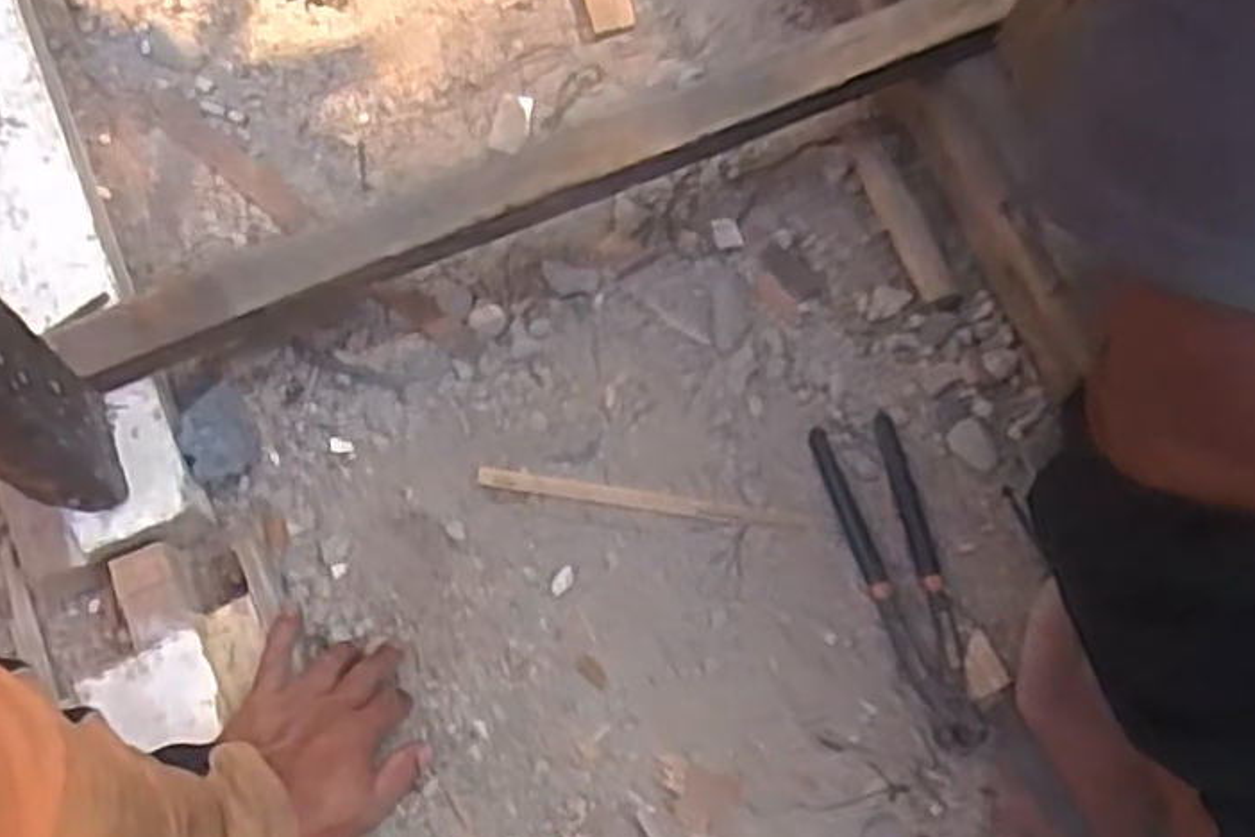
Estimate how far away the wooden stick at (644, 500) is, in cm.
75.9
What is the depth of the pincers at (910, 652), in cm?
73.1
